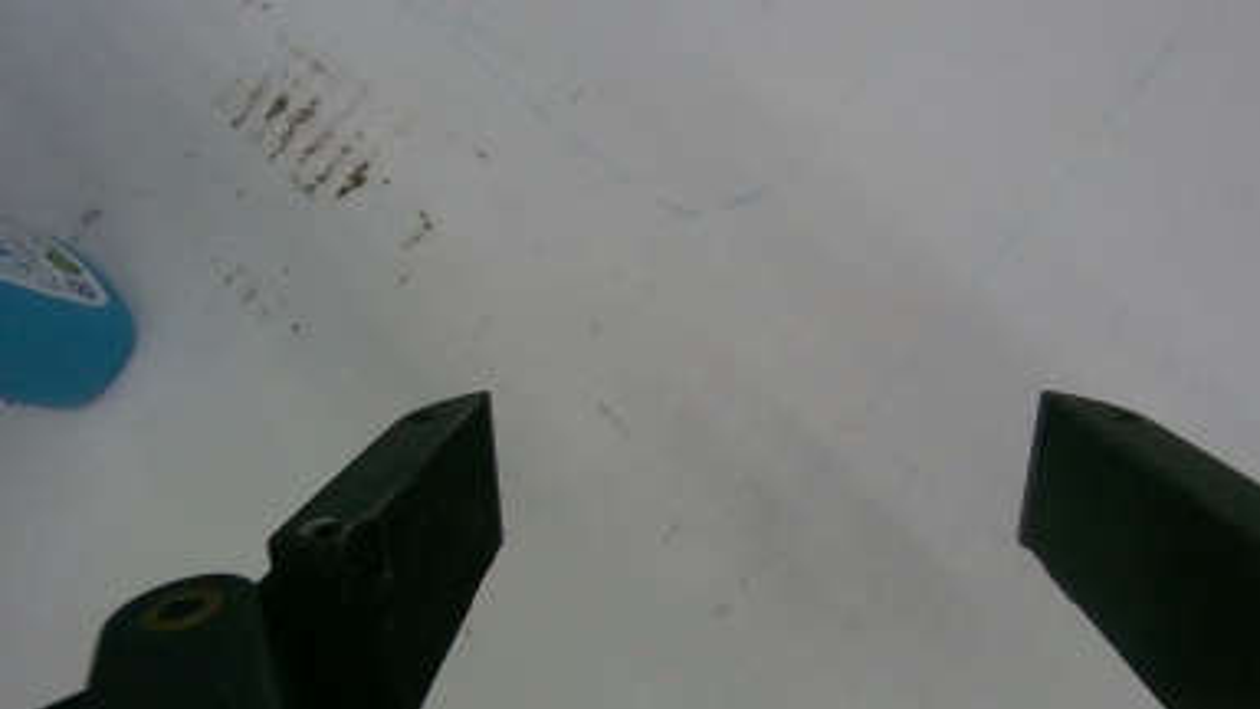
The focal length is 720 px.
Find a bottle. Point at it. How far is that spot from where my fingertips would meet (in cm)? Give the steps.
Where the fingertips would meet: at (750, 434), depth: about 11.2 cm
Bottle: at (57, 323), depth: about 22.1 cm
Ahead = object depth - fingertip depth = 22.1 - 11.2 = 10.9 cm
Right of the fingertips: about -20.8 cm
Down from the fingertips: about -2.8 cm
Total distance = sqrt(ahead^2 + right^2 + down^2) = sqrt(10.9^2 + (-20.8)^2 + (-2.8)^2) = 23.6 cm
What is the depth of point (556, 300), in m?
0.24
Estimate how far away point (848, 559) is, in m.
0.21
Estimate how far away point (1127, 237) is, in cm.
22.4
